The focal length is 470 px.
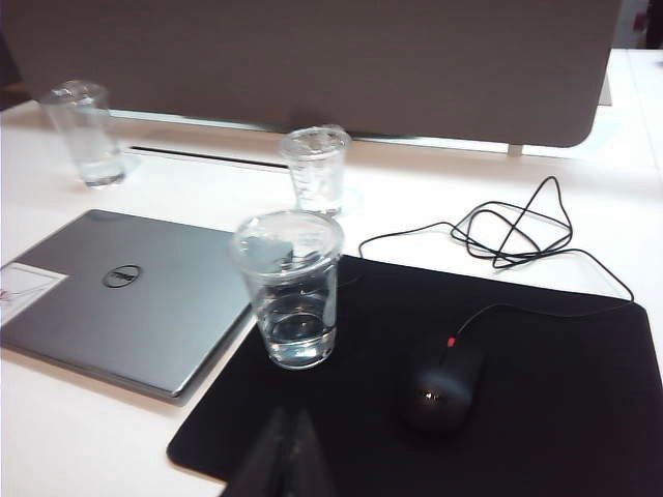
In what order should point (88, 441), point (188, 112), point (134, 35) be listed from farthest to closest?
point (188, 112), point (134, 35), point (88, 441)

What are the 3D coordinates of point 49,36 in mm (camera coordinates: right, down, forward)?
(-611, -446, 1000)

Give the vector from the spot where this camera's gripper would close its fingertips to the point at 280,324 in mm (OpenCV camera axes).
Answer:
(-39, 27, 296)

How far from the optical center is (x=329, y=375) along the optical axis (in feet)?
1.37

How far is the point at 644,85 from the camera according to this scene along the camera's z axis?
99.7 centimetres

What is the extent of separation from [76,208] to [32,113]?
62.3cm

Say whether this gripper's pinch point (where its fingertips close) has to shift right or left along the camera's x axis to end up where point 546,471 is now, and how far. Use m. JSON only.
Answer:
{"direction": "right", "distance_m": 0.156}

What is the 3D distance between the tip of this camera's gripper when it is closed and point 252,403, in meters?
0.33

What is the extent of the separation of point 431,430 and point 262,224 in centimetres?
21.3

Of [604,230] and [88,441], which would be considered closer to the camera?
[88,441]

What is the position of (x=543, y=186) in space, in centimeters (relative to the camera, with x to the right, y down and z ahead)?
(29.4, -8.6, 67.5)

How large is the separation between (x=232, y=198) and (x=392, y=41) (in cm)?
34.1

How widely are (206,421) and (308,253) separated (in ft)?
0.54

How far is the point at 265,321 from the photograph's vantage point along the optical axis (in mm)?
396

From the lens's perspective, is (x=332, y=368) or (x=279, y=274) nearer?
(x=279, y=274)

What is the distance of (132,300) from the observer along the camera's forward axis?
0.50 meters

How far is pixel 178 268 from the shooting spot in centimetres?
54.0

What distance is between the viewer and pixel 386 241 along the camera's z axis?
0.59m

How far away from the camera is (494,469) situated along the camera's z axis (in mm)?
338

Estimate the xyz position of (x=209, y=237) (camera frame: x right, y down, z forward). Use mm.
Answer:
(-160, -12, 590)

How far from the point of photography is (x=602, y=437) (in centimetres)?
35.2

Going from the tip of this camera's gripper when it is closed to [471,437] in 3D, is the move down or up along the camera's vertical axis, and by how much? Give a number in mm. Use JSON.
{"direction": "down", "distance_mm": 108}

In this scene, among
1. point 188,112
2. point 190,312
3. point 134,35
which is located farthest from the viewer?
point 188,112

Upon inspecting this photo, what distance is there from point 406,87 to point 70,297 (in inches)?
22.23

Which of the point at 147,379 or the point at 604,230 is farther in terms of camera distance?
the point at 604,230

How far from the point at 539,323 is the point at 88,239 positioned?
54.3 cm

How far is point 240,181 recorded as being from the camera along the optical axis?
2.507 feet
